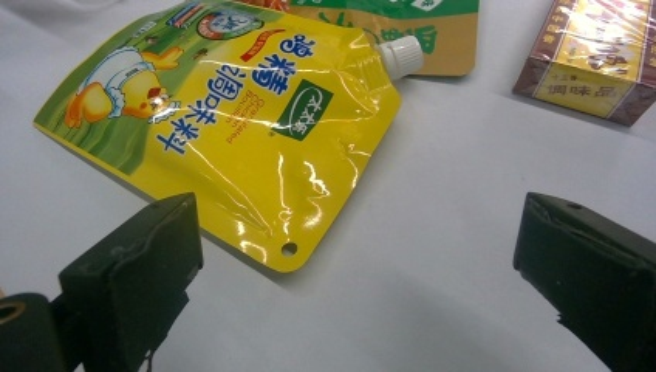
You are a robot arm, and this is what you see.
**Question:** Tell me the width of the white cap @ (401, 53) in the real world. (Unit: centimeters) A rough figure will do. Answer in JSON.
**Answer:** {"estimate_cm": 2}

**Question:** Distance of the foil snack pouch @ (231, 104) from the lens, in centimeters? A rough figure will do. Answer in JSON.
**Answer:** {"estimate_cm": 18}

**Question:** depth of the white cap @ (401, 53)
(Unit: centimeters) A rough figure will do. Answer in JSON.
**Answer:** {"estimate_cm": 19}

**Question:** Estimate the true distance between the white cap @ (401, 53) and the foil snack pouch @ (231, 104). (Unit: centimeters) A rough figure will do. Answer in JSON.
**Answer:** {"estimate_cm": 10}

